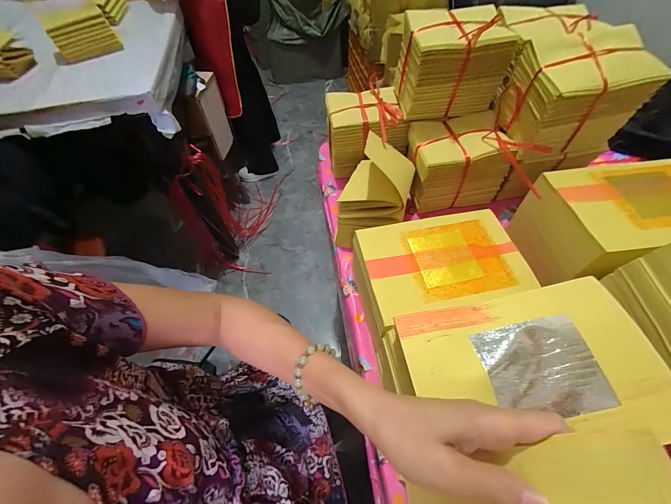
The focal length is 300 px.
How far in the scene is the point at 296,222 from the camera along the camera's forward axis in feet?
5.277

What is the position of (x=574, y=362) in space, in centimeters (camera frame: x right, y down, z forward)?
(22.9, 10.6, 29.1)

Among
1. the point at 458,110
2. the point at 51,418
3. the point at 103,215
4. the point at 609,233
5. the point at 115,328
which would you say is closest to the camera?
the point at 51,418

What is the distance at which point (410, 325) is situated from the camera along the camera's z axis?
1.067ft

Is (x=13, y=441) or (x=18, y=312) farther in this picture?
(x=18, y=312)

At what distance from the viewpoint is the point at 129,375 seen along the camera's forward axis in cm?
27.1

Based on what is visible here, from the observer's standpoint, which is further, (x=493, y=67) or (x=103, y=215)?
(x=103, y=215)

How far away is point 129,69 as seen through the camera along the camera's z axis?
1.375 metres

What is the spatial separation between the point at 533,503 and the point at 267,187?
184.2 cm

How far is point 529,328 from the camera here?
1.014ft

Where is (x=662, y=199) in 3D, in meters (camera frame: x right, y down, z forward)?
(0.464, -0.074, 0.430)

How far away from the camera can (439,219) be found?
49.9cm

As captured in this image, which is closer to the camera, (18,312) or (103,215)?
(18,312)

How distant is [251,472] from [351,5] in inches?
93.13

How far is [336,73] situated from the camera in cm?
244.8

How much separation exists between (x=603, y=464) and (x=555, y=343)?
15.4 centimetres

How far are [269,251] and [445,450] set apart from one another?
1380 millimetres

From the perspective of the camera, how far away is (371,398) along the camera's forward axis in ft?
0.742

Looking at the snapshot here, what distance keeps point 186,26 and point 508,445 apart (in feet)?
5.605

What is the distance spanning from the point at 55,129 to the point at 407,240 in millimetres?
972

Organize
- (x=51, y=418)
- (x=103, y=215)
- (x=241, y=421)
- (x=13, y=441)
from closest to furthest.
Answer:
(x=13, y=441) → (x=51, y=418) → (x=241, y=421) → (x=103, y=215)

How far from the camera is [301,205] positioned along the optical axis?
170.4cm

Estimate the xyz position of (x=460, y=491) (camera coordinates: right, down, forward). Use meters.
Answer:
(0.074, 0.141, 0.179)
